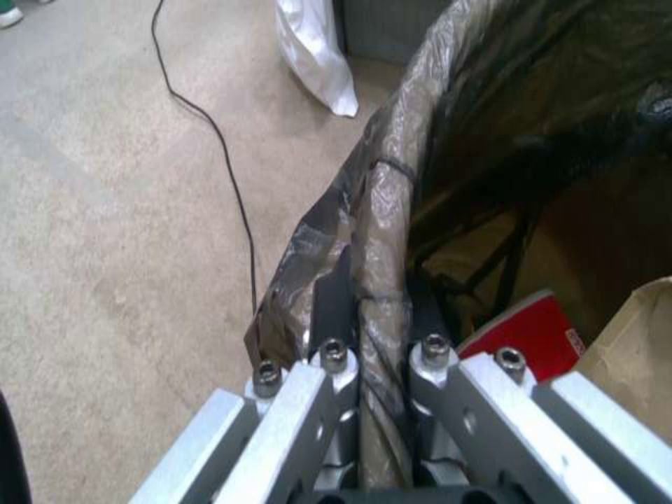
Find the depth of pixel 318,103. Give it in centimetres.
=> Pixel 318,103 appears at a camera distance of 84.3 centimetres.
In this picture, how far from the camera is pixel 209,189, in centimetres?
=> In camera coordinates, pixel 209,189 has a depth of 72.6 centimetres.
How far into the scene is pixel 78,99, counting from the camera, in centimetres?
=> The distance between the lens and pixel 78,99 is 92.7 centimetres.
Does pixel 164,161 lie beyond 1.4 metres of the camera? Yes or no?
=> no
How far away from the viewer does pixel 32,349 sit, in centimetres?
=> The range from the camera to pixel 32,349 is 57.4 centimetres.
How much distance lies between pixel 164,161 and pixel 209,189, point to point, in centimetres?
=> Pixel 164,161 and pixel 209,189 sit about 14.3 centimetres from each other.
